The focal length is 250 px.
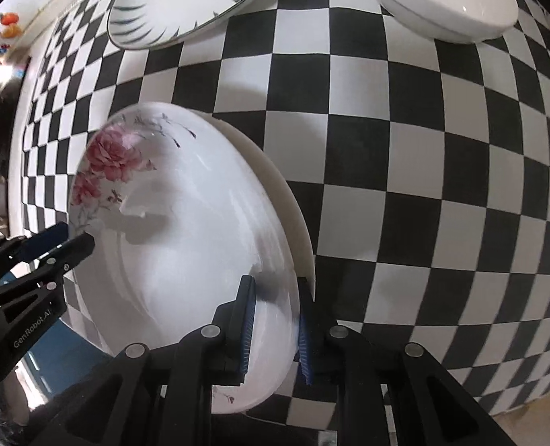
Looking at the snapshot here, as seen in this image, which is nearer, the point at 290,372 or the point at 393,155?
the point at 393,155

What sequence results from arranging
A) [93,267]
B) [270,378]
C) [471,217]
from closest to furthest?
1. [270,378]
2. [471,217]
3. [93,267]

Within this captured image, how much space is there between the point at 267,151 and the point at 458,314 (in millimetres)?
200

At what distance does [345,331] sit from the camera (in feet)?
0.251

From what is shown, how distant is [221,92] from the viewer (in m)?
0.168

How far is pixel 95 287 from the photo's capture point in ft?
0.558

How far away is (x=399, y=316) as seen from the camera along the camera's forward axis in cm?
16.5

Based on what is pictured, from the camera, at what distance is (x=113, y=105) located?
19.2cm

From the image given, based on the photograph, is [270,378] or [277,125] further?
[277,125]

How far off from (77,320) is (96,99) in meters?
0.298

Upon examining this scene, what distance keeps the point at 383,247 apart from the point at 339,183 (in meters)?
0.054

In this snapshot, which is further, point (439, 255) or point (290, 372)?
point (290, 372)

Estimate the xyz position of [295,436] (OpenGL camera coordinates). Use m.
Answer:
(0.022, -0.232, -0.195)

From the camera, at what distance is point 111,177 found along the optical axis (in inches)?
6.30

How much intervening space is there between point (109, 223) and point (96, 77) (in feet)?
0.593

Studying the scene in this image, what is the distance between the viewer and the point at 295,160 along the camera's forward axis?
16.5cm

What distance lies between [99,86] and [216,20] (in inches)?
5.98

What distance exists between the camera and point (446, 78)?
0.429ft

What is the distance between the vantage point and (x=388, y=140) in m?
0.150

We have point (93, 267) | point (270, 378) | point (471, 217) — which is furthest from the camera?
point (93, 267)

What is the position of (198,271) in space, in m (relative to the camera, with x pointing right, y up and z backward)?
(-0.054, -0.035, -0.168)

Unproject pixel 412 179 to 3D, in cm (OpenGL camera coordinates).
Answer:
(9.5, 3.0, -15.0)

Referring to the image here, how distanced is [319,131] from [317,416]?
260 mm
